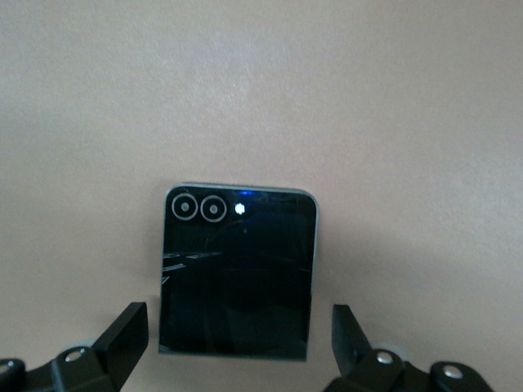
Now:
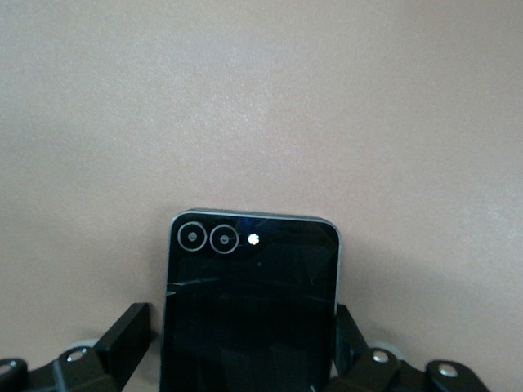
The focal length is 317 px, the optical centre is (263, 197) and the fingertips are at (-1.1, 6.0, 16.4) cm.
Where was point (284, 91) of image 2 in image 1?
[264, 72]
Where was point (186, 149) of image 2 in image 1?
[176, 128]
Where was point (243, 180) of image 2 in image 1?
[229, 156]
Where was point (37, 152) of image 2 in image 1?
[39, 133]
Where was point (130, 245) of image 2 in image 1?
[128, 217]
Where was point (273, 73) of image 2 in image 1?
[254, 55]
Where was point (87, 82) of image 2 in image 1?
[81, 66]
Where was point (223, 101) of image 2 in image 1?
[208, 83]
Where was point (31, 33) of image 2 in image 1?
[25, 21]
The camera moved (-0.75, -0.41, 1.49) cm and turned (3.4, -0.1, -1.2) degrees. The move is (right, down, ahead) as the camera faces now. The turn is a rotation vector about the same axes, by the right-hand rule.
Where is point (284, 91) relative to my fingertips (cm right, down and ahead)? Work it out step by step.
In image 1: (264, 72)
Lens distortion: small
Corrected for the turn = (264, 72) rotated by (-3.4, 0.1, 1.2) degrees = (267, 93)
Disparity in x = 267 - 284 = -17 px
Pixels from centre = 267 - 263 = 4 px
Depth = (focal length * move right - pixels from centre * move ahead) / disparity = (317 * (-0.75) - 4 * 1.49) / (-17) = (-237.75 - 5.96) / (-17) = -243.71 / (-17) = 14.3 cm
Right of the camera = (x - centre x) * depth / focal length = (284 - 263) * 14.3 / 317 = 0.9 cm
Down from the camera = (y - centre y) * depth / focal length = (91 - 197) * 14.3 / 317 = -4.8 cm
From the fingertips = (right, down, depth) - fingertips = (0.9, -4.8, 14.3) - (-1.1, 6.0, 16.4) = (2.0, -10.8, -2.1) cm
Between the fingers? no
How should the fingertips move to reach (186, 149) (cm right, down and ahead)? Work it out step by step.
In image 1: (176, 128)
Lens distortion: small
Corrected for the turn = (176, 128) rotated by (-3.4, 0.1, 1.2) degrees = (179, 146)
Disparity in x = 179 - 186 = -7 px, too small to triangulate
Depth ~ 14.7 cm
Right of the camera = (x - centre x) * depth / focal length = (186 - 263) * 14.7 / 317 = -3.6 cm
Down from the camera = (y - centre y) * depth / focal length = (149 - 197) * 14.7 / 317 = -2.2 cm
From the fingertips = (right, down, depth) - fingertips = (-3.6, -2.2, 14.7) - (-1.1, 6.0, 16.4) = (-2.5, -8.2, -1.7) cm
Between the fingers? no
